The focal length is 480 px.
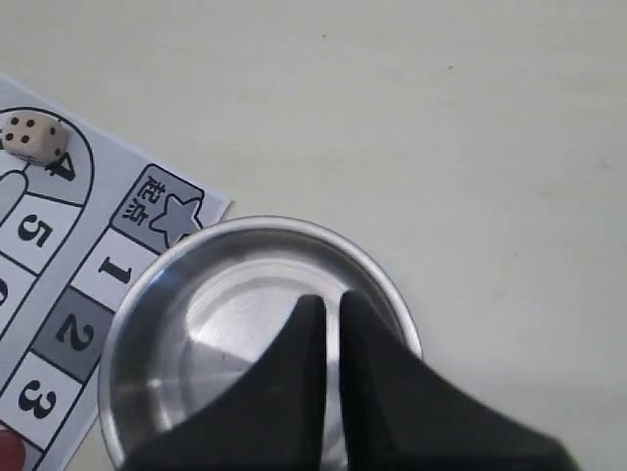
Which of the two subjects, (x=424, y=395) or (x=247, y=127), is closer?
(x=424, y=395)

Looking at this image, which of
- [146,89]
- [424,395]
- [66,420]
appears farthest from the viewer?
[146,89]

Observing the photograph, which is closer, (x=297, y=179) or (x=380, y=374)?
(x=380, y=374)

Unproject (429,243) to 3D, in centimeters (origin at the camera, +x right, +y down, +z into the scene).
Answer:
(7.8, 1.8, 32.2)

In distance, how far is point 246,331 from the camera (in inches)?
12.34

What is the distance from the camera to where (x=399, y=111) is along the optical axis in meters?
0.347

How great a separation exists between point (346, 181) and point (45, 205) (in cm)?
21.1

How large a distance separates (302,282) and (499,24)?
0.783 feet

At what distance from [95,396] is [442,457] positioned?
312 mm

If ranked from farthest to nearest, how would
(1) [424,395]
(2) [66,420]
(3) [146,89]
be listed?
(3) [146,89] → (2) [66,420] → (1) [424,395]

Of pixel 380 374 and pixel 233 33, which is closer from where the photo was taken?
pixel 380 374

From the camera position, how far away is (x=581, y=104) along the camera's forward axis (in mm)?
342

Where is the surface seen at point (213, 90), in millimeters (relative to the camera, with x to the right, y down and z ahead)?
(-73, -92, 357)

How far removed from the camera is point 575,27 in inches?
14.04

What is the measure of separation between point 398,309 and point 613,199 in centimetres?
17.4

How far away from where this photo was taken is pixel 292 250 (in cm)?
31.2

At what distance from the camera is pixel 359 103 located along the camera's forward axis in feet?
1.146

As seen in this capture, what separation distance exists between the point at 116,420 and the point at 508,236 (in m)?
0.262

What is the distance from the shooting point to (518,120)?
341 millimetres

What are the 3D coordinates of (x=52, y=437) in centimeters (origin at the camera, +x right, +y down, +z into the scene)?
(-16.2, 13.7, 30.4)

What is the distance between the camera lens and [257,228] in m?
0.287

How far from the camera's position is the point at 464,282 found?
12.40 inches

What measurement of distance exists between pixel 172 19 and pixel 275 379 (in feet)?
1.175
